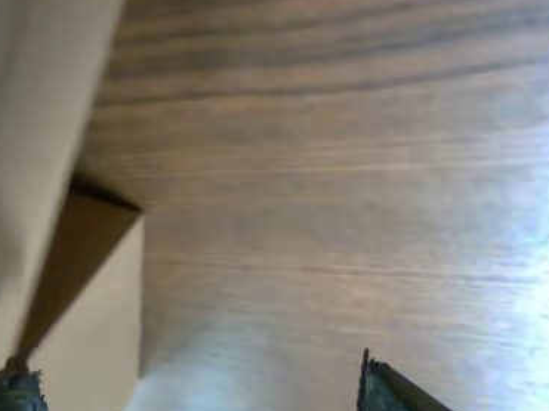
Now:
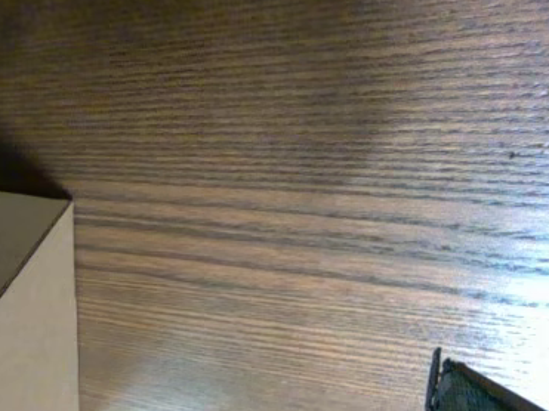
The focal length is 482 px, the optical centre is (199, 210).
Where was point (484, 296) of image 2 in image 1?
[280, 92]
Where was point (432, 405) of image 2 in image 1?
on the gripper
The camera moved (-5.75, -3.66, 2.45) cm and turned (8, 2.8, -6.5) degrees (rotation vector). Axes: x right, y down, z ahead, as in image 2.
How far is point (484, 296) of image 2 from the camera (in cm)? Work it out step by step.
In image 1: (280, 92)
Lens distortion: small
Without the rotation = (280, 92) rotated by (-8, -2.8, 6.5) degrees = (263, 170)
Shift in x = 263 - 484 = -221 px
Pixels from centre = 263 - 199 = 64 px
Depth = (focal length * move right - pixels from centre * move ahead) / shift = (482 * (-5.75) - 64 * 2.45) / (-221) = (-2771.5 - 156.8) / (-221) = -2928.3 / (-221) = 13.3 cm
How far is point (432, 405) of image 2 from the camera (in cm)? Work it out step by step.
In image 1: it moves with the camera, so can't triangulate
Depth by eye ~ 9.4 cm
